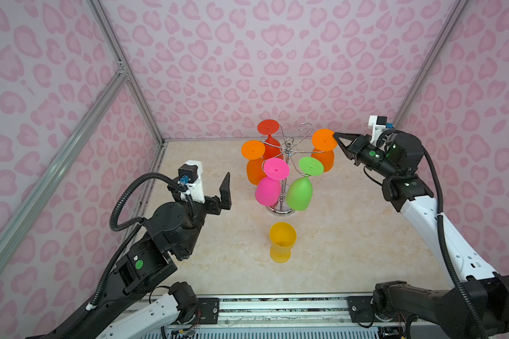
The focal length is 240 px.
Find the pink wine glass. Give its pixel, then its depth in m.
(276, 170), 0.689 m
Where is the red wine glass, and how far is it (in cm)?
(269, 127), 81.5 cm
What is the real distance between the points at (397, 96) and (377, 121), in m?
0.537
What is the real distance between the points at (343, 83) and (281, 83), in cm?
26.9
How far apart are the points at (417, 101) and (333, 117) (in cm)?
35.9
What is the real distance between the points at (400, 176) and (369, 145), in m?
0.113
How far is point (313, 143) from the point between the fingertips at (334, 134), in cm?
7.2
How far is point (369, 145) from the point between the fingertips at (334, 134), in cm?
10.7
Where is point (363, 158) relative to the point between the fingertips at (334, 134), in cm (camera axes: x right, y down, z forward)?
5.5, 7.1, -7.0
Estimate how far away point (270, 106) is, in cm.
112.3
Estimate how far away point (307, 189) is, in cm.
74.3
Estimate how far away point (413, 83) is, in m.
1.026
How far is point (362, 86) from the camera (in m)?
1.046
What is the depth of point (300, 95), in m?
1.077
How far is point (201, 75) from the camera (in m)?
0.998
